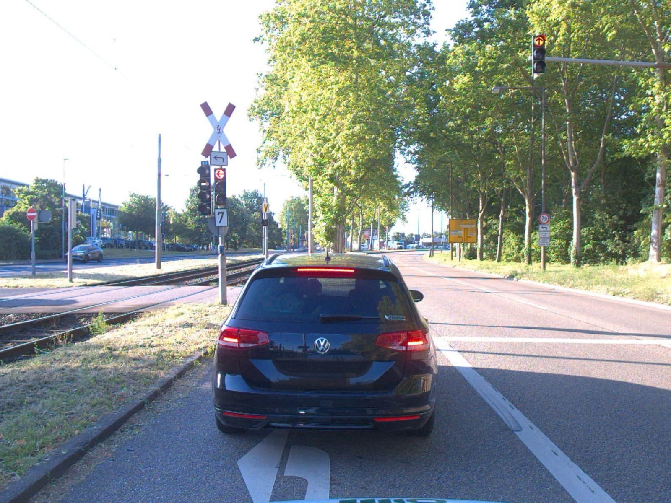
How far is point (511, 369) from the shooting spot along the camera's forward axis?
863 cm

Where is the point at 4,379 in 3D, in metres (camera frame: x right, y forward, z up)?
(-3.61, 7.52, -1.33)

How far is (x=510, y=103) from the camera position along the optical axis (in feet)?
162

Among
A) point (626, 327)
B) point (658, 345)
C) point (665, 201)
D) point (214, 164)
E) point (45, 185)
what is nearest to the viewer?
point (658, 345)

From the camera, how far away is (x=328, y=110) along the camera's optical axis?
3489 centimetres

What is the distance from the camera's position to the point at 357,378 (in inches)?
185

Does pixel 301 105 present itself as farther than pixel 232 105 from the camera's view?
Yes

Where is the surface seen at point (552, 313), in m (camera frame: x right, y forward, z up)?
(5.35, 16.57, -1.47)

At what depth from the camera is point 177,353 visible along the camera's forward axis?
28.9 feet

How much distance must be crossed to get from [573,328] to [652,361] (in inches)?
157

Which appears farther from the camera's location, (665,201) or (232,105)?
(665,201)

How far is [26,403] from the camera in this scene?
6.12 metres

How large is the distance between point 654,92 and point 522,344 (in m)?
23.7

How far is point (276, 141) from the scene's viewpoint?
2487 inches

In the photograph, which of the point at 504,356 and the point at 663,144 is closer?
the point at 504,356

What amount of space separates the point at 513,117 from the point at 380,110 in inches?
648

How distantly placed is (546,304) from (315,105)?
20.8m

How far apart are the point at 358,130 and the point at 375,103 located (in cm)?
269

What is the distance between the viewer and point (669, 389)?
24.7ft

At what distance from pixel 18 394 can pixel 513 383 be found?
5.18 m

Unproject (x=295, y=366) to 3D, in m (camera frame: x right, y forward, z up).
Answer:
(-0.28, 4.79, -0.77)

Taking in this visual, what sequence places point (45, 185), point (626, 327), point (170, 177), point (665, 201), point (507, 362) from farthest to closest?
point (45, 185)
point (170, 177)
point (665, 201)
point (626, 327)
point (507, 362)

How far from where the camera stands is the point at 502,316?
1565cm
